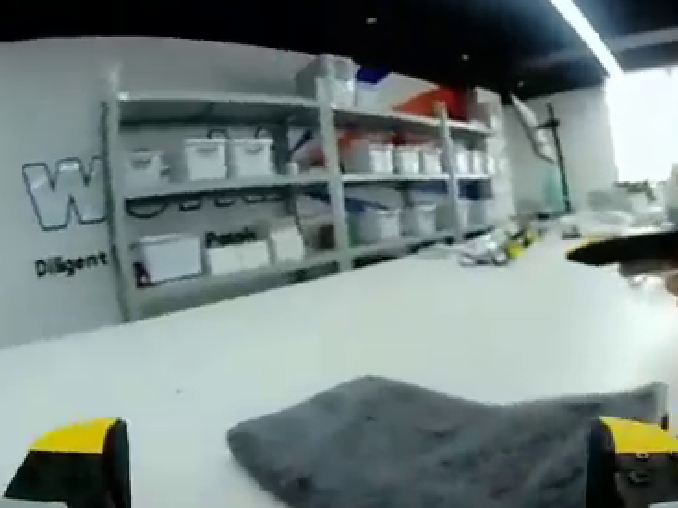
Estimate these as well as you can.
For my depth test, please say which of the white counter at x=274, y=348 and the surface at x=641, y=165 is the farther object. The surface at x=641, y=165 is the more distant one.
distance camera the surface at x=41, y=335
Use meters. About 1.94 m.
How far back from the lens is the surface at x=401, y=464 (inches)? It's roughly 10 in from the lens.
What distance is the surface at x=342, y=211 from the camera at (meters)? The depth is 2.76 m.
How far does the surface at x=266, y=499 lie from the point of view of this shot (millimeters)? Roughly 247 mm from the viewpoint.
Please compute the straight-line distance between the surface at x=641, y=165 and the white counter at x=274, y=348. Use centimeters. Roughly 584 cm.
